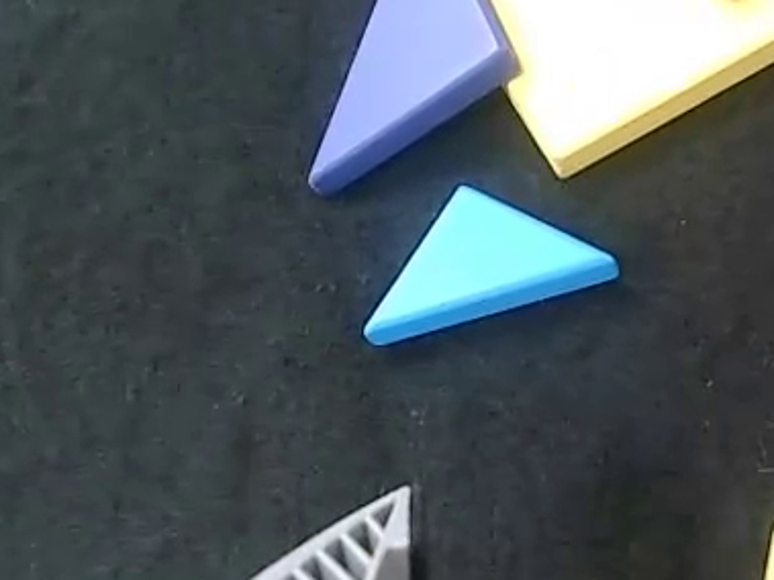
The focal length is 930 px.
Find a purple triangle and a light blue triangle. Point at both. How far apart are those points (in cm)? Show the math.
Purple triangle: pixel (417, 47), depth ≈ 18.3 cm
Light blue triangle: pixel (485, 268), depth ≈ 17.0 cm
Offset in the image plane ≈ 4.7 cm
Depth offset = 18.3 − 17.0 = 1.3 cm
Distance = √(offset in the image plane² + depth offset²) = √(4.7² + 1.3²) = 4.9 cm
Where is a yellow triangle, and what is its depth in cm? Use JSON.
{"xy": [652, 35], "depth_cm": 17.7}
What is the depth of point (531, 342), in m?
0.17
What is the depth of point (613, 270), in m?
0.17
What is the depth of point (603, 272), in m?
0.17
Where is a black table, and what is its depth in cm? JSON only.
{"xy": [78, 303], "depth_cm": 20.3}
